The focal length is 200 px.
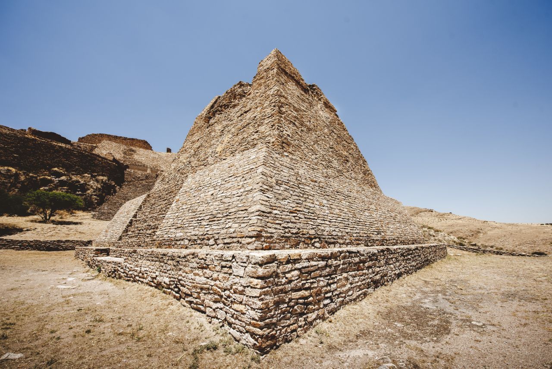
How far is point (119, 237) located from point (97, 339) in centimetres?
952

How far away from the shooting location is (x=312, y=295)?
4.01 metres

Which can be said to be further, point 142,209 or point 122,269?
point 142,209

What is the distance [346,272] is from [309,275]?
1.56m

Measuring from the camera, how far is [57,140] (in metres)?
24.6

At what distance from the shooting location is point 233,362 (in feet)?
9.68

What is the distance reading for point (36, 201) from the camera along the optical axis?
15.7 meters

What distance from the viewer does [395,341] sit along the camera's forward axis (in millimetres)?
3617

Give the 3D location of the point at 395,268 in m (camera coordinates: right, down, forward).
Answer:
(4.42, 3.12, 7.38)

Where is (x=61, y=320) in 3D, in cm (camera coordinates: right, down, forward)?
(-437, 277, 406)

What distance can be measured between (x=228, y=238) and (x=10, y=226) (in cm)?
1895

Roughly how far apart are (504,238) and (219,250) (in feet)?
84.5

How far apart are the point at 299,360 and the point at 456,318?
13.3 feet

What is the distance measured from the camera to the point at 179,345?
3309 millimetres

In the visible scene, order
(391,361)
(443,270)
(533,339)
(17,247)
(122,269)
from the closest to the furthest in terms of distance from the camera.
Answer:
(391,361) < (533,339) < (122,269) < (443,270) < (17,247)

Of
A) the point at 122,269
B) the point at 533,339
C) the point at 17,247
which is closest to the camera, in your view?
the point at 533,339

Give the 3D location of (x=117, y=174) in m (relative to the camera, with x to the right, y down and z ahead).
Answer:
(-20.15, -1.26, 25.38)

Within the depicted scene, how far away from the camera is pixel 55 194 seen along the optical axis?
659 inches

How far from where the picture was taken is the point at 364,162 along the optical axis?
43.6 ft

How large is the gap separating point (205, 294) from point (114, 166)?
28.6m

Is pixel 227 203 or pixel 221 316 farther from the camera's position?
pixel 227 203

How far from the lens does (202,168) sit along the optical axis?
9133 mm

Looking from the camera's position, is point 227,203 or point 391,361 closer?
point 391,361
